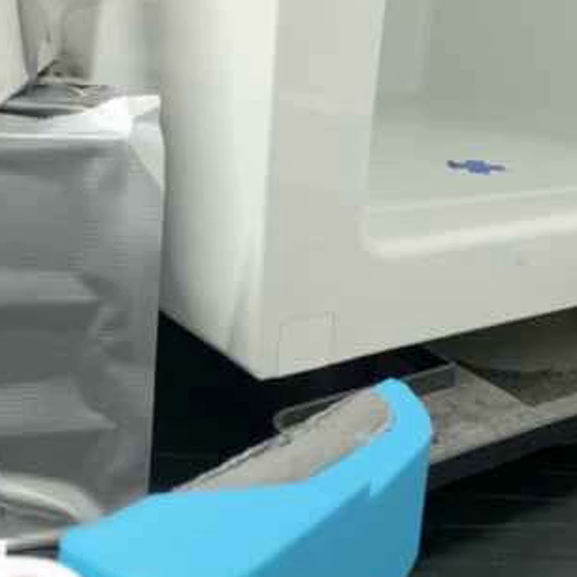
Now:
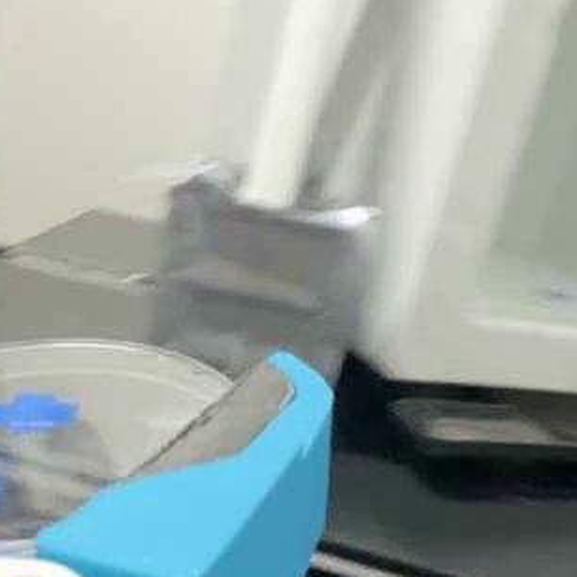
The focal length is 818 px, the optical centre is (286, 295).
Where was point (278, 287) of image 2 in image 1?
[0, 281]
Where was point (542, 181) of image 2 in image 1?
[413, 14]
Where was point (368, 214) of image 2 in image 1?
[136, 107]
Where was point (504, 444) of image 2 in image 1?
[464, 452]
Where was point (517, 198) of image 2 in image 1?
[386, 43]
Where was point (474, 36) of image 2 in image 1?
out of view
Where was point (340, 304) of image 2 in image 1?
[130, 285]
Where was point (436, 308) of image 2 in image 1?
[305, 248]
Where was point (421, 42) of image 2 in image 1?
out of view
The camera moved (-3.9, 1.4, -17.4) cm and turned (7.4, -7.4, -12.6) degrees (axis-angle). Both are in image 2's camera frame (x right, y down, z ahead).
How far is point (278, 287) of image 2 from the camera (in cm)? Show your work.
In image 1: (0, 281)
Lens distortion: small
Without the rotation = (0, 281) rotated by (-7.4, 7.4, 12.6) degrees = (111, 336)
Parallax in x = 111 - 278 = -167 px
Pixels from centre = 111 - 286 = -175 px
Depth = (focal length · move right - pixels from centre · move ahead) / parallax = (818 · (-3.9) - (-175) · (-17.4)) / (-167) = (-3190.2 - 3045) / (-167) = -6235.2 / (-167) = 37.3 cm
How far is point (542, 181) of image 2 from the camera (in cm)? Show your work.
In image 1: (413, 14)
Lens distortion: small
Without the rotation = (413, 14) rotated by (-7.4, 7.4, 12.6) degrees = (565, 165)
Parallax in x = 565 - 542 = 23 px
Pixels from centre = 565 - 286 = 279 px
Depth = (focal length · move right - pixels from centre · move ahead) / parallax = (818 · (-3.9) - 279 · (-17.4)) / 23 = (-3190.2 - (-4854.6)) / 23 = 1664.4 / 23 = 72.4 cm
